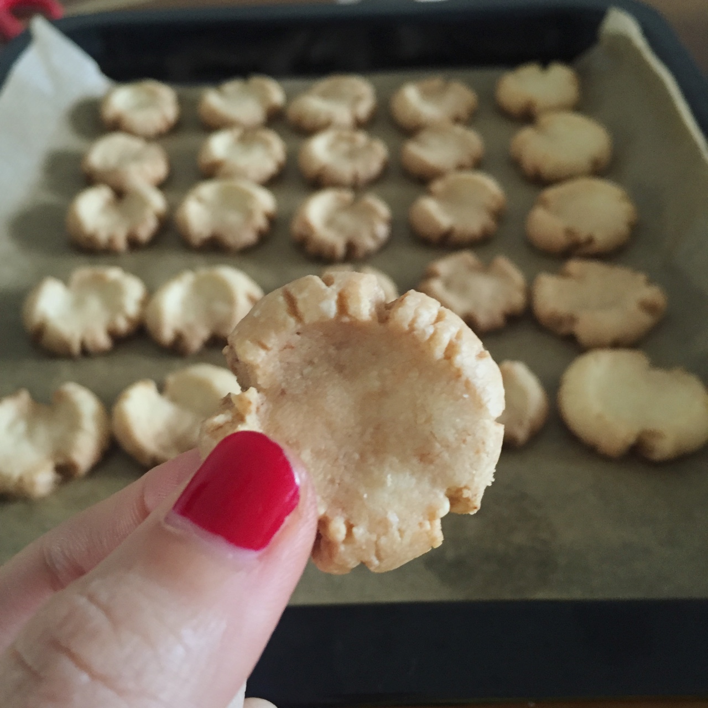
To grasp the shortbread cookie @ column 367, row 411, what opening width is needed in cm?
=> 4.0
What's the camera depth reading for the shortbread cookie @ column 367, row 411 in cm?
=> 13.8
